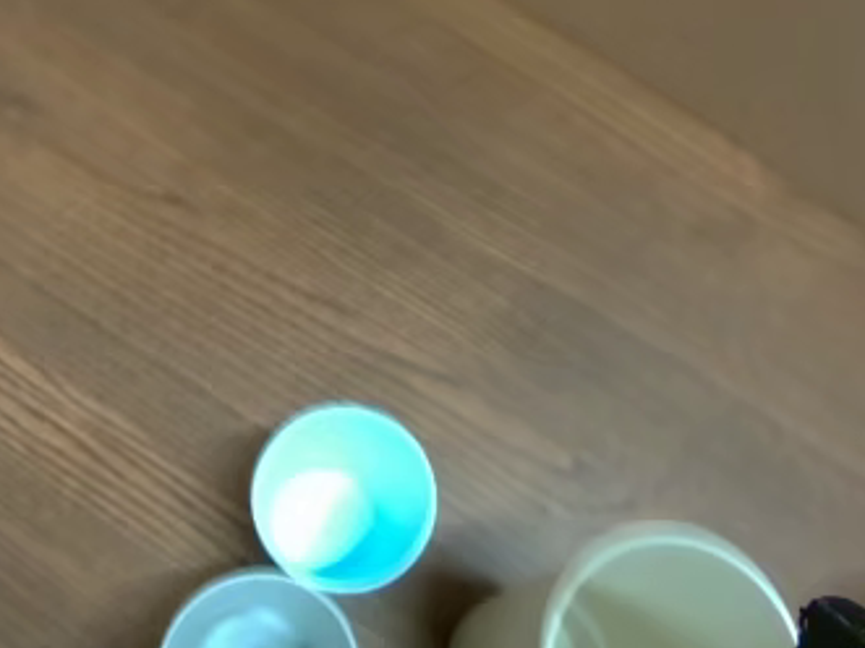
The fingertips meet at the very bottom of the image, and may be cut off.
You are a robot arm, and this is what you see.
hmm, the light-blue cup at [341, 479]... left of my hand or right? The answer is left.
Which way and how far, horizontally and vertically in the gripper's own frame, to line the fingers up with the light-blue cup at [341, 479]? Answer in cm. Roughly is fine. It's 2 cm to the left and 17 cm down in the gripper's frame.
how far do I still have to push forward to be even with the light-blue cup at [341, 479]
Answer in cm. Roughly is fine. About 26 cm.
